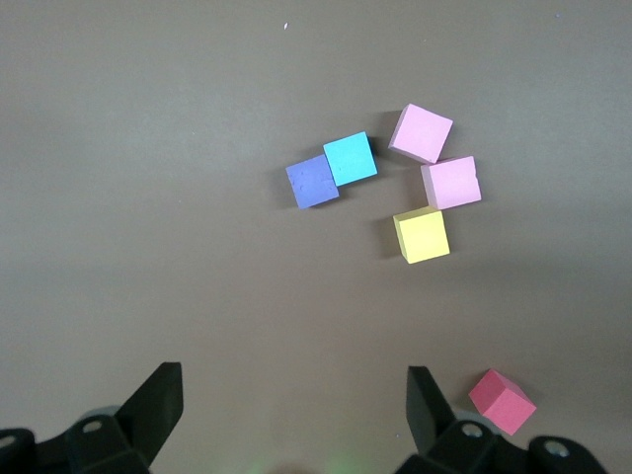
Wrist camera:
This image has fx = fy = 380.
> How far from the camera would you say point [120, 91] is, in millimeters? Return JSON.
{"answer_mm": 576}
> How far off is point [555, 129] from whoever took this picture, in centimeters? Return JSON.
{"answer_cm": 55.8}
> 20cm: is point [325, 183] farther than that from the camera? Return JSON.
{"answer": true}
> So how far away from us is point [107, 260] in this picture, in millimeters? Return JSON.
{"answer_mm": 629}
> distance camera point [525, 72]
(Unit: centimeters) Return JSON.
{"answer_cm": 54.5}
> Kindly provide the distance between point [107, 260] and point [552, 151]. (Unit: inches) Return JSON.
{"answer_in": 28.3}
